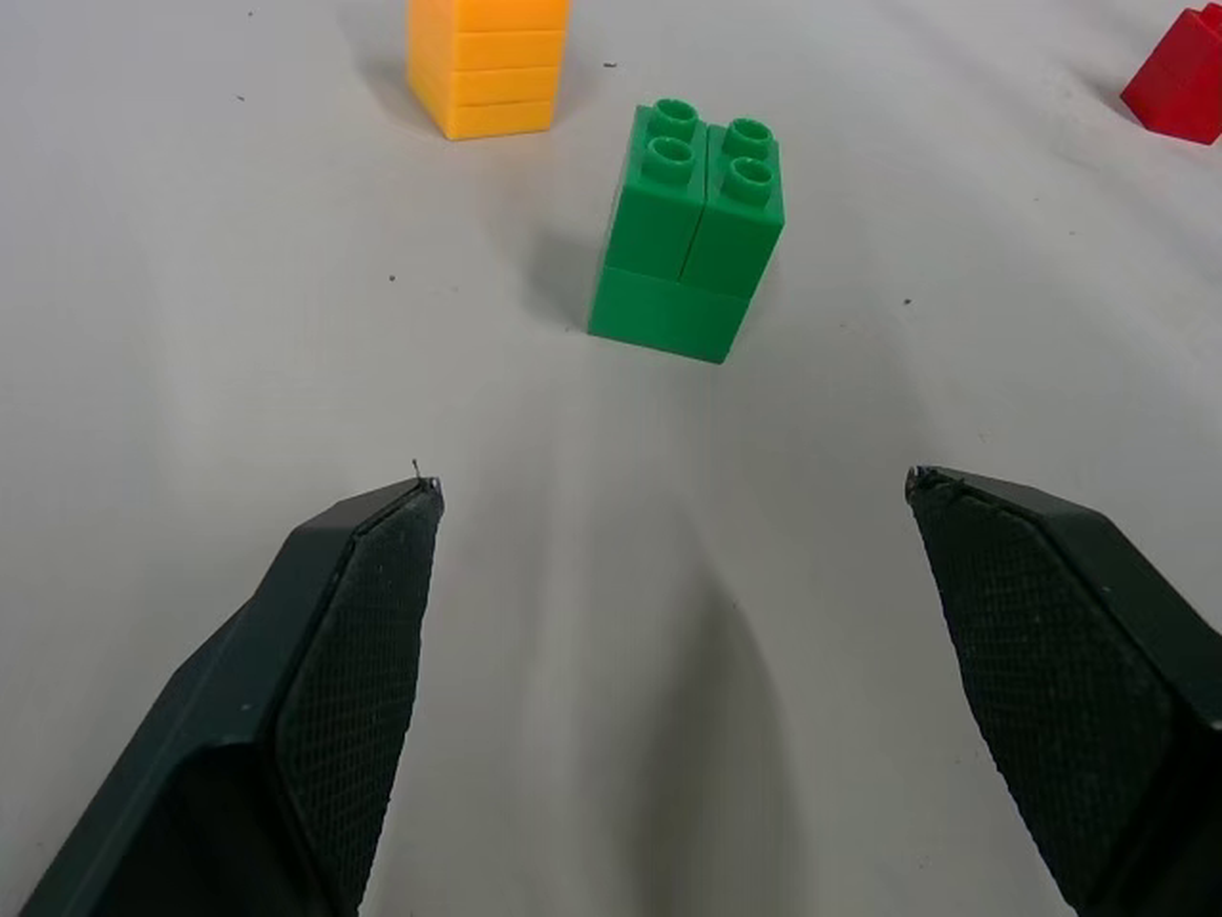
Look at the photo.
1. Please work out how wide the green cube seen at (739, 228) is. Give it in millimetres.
15 mm
